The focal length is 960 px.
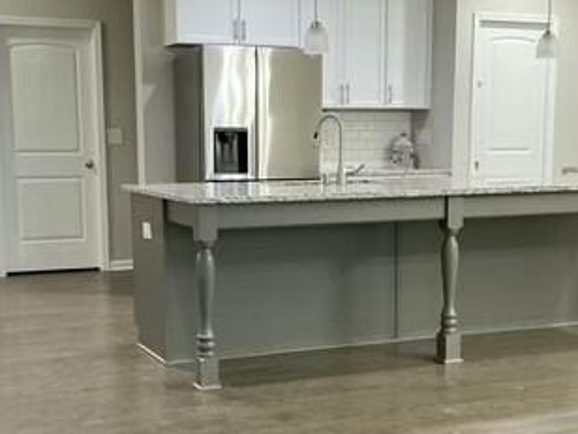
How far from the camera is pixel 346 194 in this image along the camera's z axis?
4.59 meters

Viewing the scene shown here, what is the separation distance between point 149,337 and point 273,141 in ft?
7.82

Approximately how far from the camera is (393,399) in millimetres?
4242

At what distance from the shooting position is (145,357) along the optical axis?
4999 mm

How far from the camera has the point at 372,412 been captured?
4040mm

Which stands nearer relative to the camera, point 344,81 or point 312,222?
point 312,222

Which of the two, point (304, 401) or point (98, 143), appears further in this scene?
point (98, 143)

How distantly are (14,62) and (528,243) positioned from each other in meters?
4.61

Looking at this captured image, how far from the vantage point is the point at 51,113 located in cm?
822

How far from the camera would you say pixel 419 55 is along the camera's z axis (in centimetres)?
788

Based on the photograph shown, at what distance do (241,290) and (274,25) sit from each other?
2.90 m

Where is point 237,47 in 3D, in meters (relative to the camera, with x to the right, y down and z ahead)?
(-0.37, -1.20, 6.95)

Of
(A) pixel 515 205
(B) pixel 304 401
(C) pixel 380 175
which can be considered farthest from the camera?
(C) pixel 380 175

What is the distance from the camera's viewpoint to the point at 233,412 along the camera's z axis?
4048 millimetres

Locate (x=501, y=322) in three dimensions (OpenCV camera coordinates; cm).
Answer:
(127, 63, 572)

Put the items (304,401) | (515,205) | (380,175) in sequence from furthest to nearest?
(380,175) → (515,205) → (304,401)

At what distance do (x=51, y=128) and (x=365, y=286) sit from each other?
395 cm

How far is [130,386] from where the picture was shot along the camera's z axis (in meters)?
4.45

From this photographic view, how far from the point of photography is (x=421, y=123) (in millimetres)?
8068

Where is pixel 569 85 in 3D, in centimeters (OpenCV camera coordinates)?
(233, -108, 807)

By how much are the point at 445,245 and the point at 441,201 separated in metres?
0.23

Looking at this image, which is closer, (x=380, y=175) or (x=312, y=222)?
(x=312, y=222)

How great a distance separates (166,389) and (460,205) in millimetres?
1729
